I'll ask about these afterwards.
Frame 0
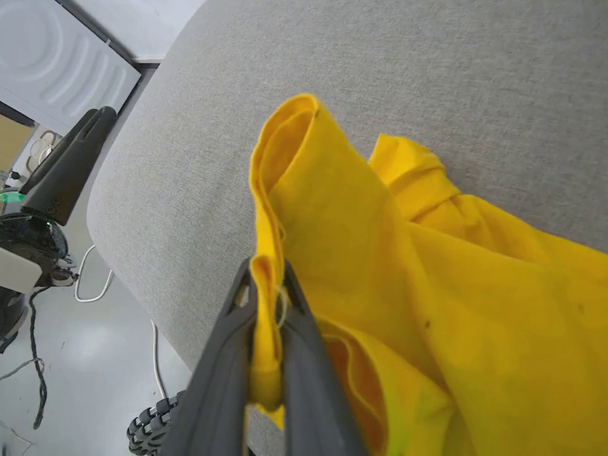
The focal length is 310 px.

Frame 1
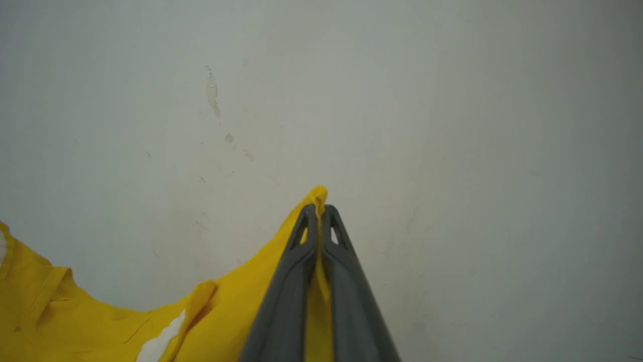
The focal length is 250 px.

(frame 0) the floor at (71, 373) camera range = 45.7 inches
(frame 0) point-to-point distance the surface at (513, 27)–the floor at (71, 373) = 63.6 inches
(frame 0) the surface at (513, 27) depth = 7.9 inches
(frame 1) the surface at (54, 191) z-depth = 21.6 inches
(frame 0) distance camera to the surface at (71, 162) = 6.7 inches
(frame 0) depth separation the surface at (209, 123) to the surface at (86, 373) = 30.9 inches
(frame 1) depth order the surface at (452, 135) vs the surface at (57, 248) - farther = the surface at (57, 248)
